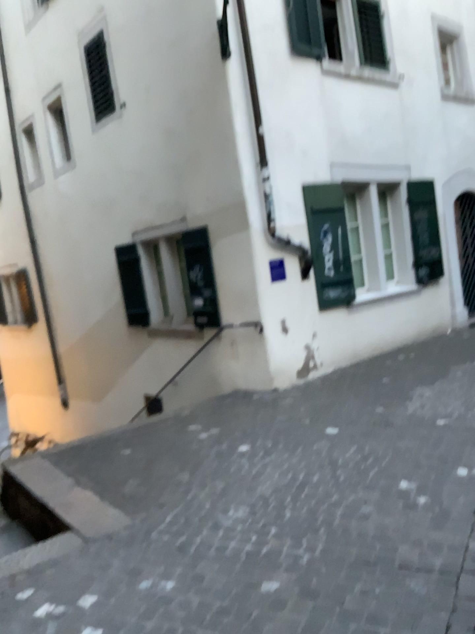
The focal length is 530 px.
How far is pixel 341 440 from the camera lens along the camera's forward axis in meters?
4.62

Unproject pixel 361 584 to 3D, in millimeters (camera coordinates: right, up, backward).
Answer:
(595, -1306, -2543)

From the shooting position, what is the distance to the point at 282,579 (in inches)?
104

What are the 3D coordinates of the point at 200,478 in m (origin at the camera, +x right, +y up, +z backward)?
(-0.28, -1.31, -4.17)

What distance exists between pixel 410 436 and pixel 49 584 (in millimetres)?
3048

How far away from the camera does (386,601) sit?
240 cm

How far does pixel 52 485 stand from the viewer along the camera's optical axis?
4.49m

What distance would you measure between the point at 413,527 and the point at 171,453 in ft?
7.97

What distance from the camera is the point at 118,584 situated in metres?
2.78

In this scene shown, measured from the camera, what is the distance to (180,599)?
8.43 feet

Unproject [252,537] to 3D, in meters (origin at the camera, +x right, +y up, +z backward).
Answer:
(0.09, -1.33, -3.12)

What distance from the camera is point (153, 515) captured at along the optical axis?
3.63 m

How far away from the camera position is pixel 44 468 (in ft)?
16.3

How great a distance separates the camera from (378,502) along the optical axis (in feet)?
11.2
